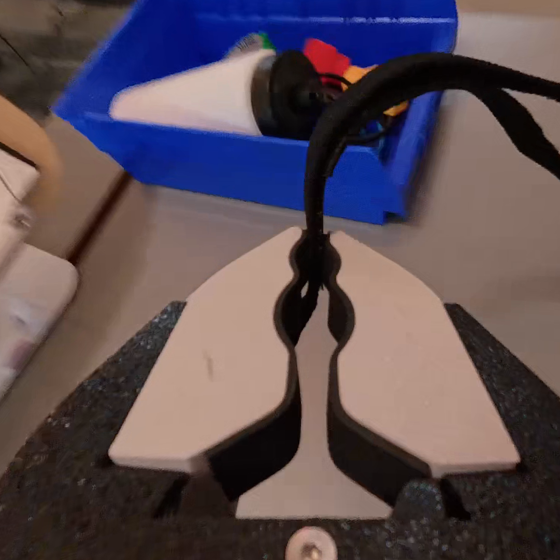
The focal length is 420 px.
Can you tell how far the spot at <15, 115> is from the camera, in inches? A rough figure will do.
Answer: Estimated at 13 in.
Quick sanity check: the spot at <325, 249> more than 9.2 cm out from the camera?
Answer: Yes
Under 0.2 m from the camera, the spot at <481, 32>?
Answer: No
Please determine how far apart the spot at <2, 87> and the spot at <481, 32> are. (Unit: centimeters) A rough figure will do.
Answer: About 230 cm.
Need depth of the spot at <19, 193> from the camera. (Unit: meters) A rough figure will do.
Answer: Maybe 0.31 m.
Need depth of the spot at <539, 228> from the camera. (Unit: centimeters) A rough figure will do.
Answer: Depth: 30 cm.
